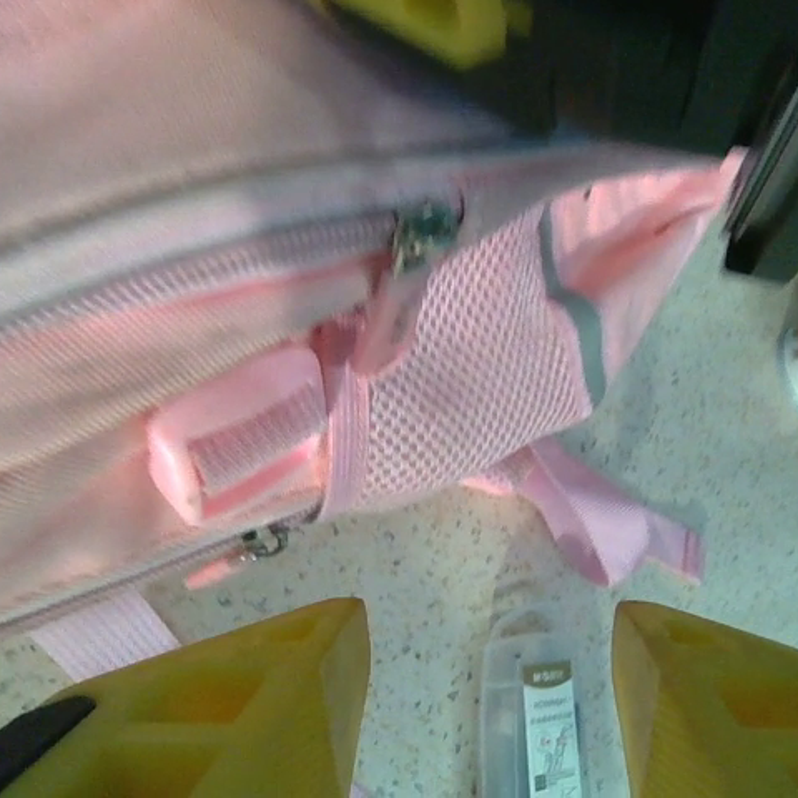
Query: What is the depth gap between the gripper fingertips and the bag at column 268, row 283, along the approach direction only in centimeters? Digits only.
Result: 3.0
Query: The bag at column 268, row 283: left or right of the hand?
Result: left
Query: The metal zip slider at column 426, row 228 sideways from the fingers: how far in centimeters?
Result: left by 1.1
